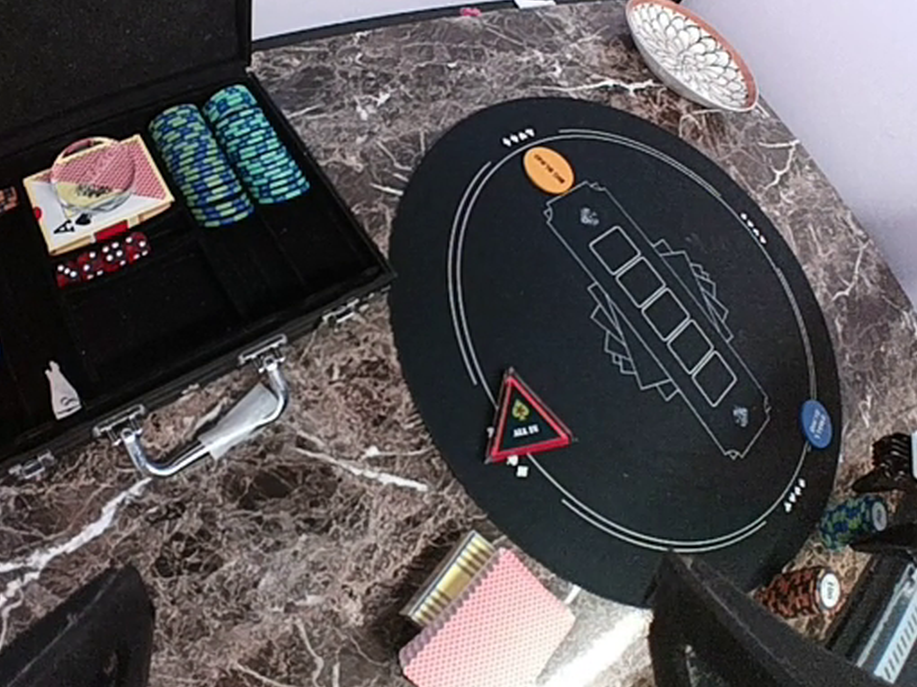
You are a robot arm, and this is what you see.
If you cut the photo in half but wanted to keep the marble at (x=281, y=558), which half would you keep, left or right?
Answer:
left
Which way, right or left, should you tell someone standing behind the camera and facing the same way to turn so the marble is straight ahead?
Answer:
left
